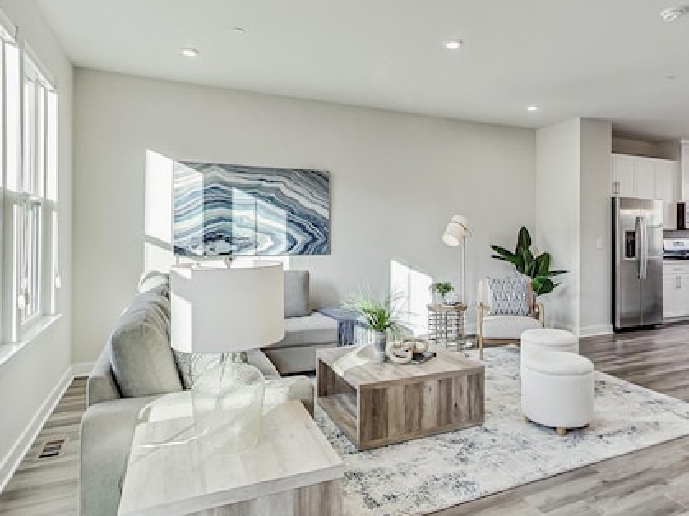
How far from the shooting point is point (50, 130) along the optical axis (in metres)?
3.98

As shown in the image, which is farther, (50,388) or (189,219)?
(189,219)

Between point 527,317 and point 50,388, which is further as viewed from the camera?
point 527,317

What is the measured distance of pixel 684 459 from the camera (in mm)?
2491

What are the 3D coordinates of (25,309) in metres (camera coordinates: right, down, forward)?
(-2.06, 0.34, 3.48)

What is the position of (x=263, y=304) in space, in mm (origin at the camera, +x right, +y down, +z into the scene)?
(-231, 140, 1490)

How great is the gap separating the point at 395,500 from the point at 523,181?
5189mm

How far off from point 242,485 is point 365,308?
191 centimetres

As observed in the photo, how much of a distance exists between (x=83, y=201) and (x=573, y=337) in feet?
14.5

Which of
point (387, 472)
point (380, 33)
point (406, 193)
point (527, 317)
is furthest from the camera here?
point (406, 193)

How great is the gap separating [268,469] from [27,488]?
1.93 m

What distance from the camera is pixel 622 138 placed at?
22.4ft

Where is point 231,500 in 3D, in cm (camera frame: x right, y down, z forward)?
(-29, 64, 133)

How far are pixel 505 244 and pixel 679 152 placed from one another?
3.26 meters

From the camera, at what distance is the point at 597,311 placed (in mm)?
5921

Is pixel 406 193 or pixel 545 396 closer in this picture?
pixel 545 396

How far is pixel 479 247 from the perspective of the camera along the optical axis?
621 cm

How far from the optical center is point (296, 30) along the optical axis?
3.55m

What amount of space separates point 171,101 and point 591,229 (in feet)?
16.5

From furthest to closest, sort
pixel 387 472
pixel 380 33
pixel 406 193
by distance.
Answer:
pixel 406 193 > pixel 380 33 > pixel 387 472

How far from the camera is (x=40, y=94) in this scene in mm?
3809

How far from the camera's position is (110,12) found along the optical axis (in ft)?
11.4

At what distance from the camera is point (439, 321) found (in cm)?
533
